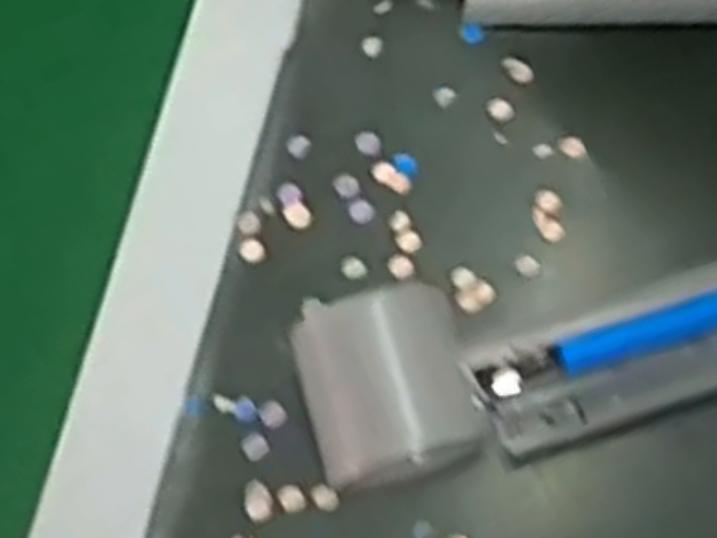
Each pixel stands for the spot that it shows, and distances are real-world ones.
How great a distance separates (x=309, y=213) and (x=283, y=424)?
8.0 centimetres

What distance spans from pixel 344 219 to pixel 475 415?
0.101 metres

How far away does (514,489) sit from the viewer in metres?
0.421

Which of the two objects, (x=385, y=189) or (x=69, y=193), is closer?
(x=385, y=189)

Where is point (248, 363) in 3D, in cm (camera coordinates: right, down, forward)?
(-4.0, 3.4, 43.3)

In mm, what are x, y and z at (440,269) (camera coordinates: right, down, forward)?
(31, 0, 437)

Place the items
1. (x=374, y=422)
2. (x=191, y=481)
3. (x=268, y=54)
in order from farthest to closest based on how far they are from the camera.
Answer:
(x=268, y=54), (x=191, y=481), (x=374, y=422)

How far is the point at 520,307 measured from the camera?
43.1cm

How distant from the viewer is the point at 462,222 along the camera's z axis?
440 mm

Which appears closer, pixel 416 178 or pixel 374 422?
pixel 374 422

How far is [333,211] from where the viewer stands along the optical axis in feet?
1.464

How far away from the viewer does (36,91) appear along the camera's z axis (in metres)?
0.545

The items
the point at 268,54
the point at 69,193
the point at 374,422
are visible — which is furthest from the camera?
the point at 69,193

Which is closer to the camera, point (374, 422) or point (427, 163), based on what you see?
point (374, 422)

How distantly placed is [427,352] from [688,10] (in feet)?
0.571

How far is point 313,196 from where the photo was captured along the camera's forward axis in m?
0.448

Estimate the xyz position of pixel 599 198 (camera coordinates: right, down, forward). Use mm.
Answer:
(91, -27, 440)

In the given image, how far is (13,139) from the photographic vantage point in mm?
544

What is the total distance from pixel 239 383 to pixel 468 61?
152 mm

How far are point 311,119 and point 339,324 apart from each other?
103 millimetres

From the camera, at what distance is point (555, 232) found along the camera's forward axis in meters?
0.437

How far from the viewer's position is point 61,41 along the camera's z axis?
546 mm

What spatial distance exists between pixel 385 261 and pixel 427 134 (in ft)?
0.173
